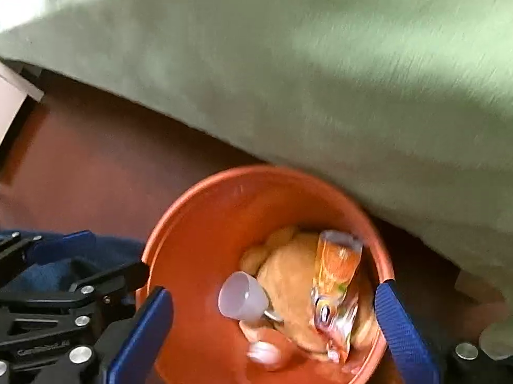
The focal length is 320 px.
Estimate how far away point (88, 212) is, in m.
0.793
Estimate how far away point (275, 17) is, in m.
0.117
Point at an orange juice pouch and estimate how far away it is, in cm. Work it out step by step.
Position in the image: (334, 307)
Edges: (311, 294), (357, 298)
Apparent size = sqrt((357 - 311)^2 + (298 - 294)^2) = 46 px
Actual size: about 4.8 cm
Depth = focal length * actual size / apparent size = 320 * 4.8 / 46 = 33.4 cm
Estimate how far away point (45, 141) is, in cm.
103.6
